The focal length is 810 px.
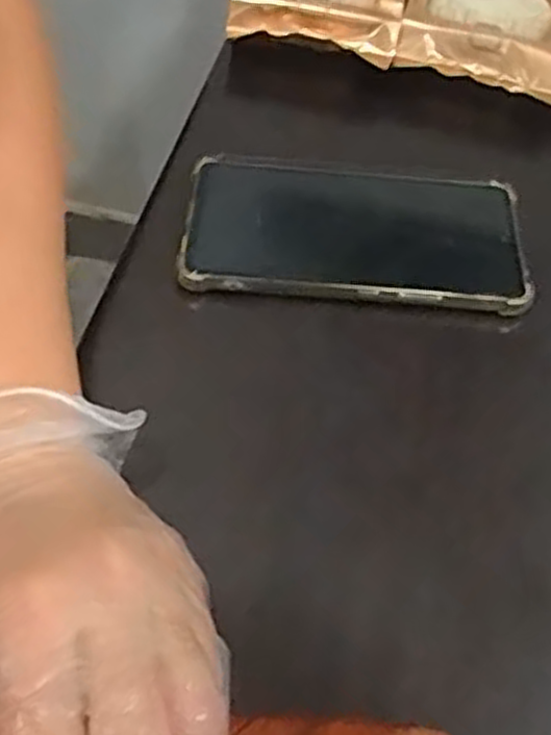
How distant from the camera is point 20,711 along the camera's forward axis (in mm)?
208

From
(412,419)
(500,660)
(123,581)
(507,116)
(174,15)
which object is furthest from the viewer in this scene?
(174,15)

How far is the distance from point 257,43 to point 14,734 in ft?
1.211

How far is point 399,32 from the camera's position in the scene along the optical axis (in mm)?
435

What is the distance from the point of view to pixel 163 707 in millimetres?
216

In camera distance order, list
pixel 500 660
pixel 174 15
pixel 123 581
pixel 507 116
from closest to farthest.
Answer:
pixel 123 581 → pixel 500 660 → pixel 507 116 → pixel 174 15

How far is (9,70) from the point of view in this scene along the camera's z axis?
321mm

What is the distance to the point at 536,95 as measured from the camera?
0.430 m

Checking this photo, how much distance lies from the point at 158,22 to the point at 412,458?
71.6cm

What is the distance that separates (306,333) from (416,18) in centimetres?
20.8

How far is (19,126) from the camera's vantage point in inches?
12.46

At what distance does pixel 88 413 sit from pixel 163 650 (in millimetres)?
88

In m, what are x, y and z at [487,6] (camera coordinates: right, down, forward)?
(0.122, -0.207, 0.440)

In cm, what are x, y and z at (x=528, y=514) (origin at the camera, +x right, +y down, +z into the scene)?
(9.7, 5.5, 31.9)

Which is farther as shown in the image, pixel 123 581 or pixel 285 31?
pixel 285 31

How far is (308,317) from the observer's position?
1.194 feet

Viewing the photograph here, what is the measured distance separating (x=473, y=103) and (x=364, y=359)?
0.182 metres

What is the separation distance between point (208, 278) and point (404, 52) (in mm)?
188

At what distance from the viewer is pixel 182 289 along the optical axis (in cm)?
36.9

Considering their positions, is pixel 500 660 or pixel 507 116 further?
pixel 507 116

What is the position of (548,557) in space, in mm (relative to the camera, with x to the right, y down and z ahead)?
(101, 69, 312)

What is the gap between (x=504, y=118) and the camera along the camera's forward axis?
0.435 metres

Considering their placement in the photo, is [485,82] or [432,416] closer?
[432,416]
